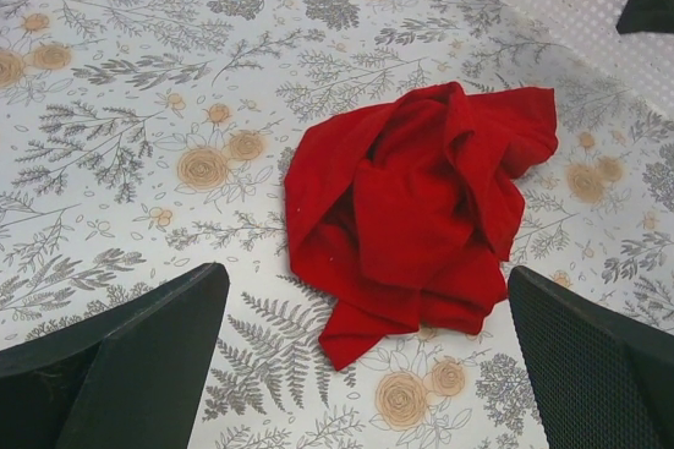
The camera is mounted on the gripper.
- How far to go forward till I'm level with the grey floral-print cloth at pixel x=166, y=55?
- For the fingertips to be even with the grey floral-print cloth at pixel x=166, y=55, the arm must advance 29.9 cm.
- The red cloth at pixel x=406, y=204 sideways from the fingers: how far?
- To be in line with the red cloth at pixel x=406, y=204, the fingertips should slide 2.7 cm right.
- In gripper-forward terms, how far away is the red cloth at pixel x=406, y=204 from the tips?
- The approach-axis offset between the TCP and the red cloth at pixel x=406, y=204 is 14.0 cm.
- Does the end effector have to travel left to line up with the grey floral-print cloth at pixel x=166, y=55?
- Yes
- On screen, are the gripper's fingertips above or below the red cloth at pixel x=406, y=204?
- In the 2D image, the gripper's fingertips are below the red cloth at pixel x=406, y=204.
